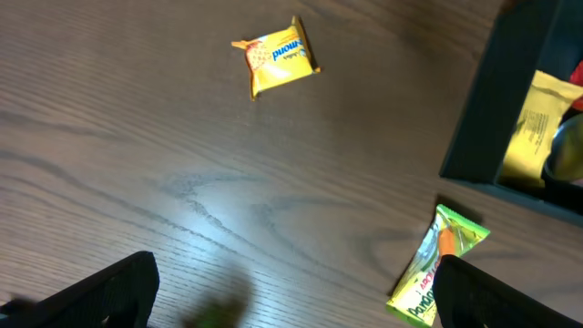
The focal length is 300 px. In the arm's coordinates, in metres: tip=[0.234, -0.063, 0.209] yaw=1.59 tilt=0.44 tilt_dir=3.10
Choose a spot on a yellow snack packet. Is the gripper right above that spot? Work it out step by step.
Yellow snack packet: at (278, 56)
Spot straight below the gripper: (287, 192)
Error right in the picture ≈ -0.010 m
Error up in the picture ≈ 0.134 m
Picture right, in the arm's axes = (cos(yaw), sin(yaw)) = (cos(1.59), sin(1.59)) = (-0.019, 1.000)
Picture up, in the arm's axes = (-sin(yaw), cos(yaw)) = (-1.000, -0.019)
Move = error right × picture right + error up × picture up = -0.010 × (-0.019, 1.000) + 0.134 × (-1.000, -0.019) = (-0.134, -0.013) m
New position = tip + move = (0.234, -0.063) + (-0.134, -0.013) = (0.100, -0.076) m
Distance to move = √((-0.134)² + (-0.013)²) = 0.135 m
Lined up (within 0.02 m)? 0.135 ≥ 0.02, so no
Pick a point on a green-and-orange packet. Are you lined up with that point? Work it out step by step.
Green-and-orange packet: at (454, 235)
Spot straight below the gripper: (287, 192)
Error right in the picture ≈ 0.165 m
Error up in the picture ≈ -0.039 m
Picture right, in the arm's axes = (cos(yaw), sin(yaw)) = (cos(1.59), sin(1.59)) = (-0.019, 1.000)
Picture up, in the arm's axes = (-sin(yaw), cos(yaw)) = (-1.000, -0.019)
Move = error right × picture right + error up × picture up = 0.165 × (-0.019, 1.000) + (-0.039) × (-1.000, -0.019) = (0.036, 0.166) m
New position = tip + move = (0.234, -0.063) + (0.036, 0.166) = (0.270, 0.103) m
Distance to move = √(0.036² + 0.166²) = 0.170 m
Lined up (within 0.02 m)? 0.170 ≥ 0.02, so no
